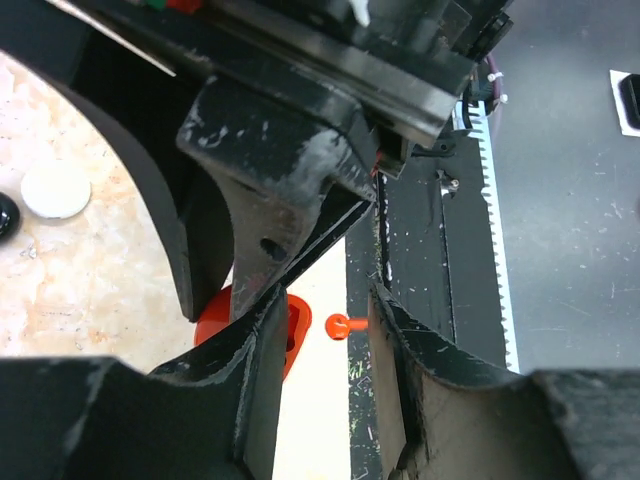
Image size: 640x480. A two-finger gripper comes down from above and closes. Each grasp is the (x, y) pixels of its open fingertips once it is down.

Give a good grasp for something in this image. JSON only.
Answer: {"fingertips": [[50, 241], [66, 149]]}

